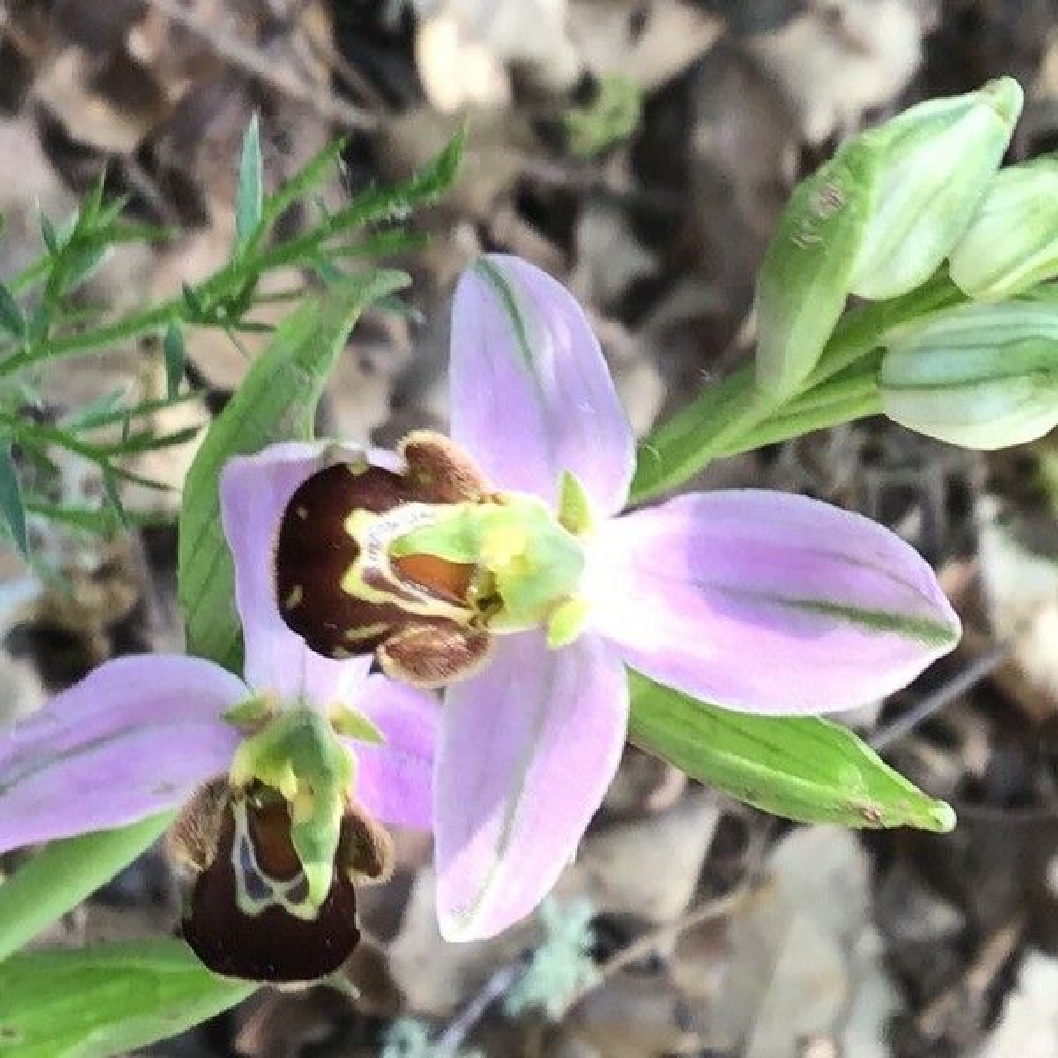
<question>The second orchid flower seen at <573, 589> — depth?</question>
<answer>10.8 cm.</answer>
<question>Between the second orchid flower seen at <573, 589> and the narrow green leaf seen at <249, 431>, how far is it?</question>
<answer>1.6 cm.</answer>
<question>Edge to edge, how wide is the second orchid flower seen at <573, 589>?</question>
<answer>2.6 cm.</answer>
